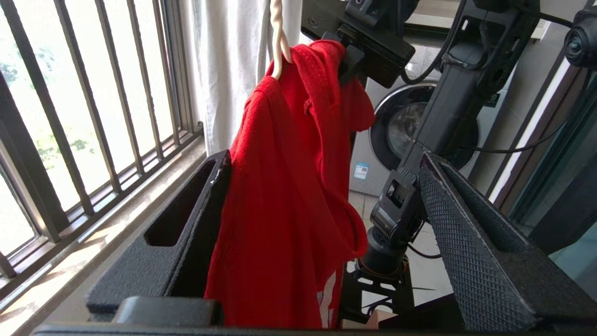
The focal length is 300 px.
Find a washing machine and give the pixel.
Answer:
(406,126)

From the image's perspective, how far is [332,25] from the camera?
31.8 cm

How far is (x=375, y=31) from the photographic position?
1.015ft
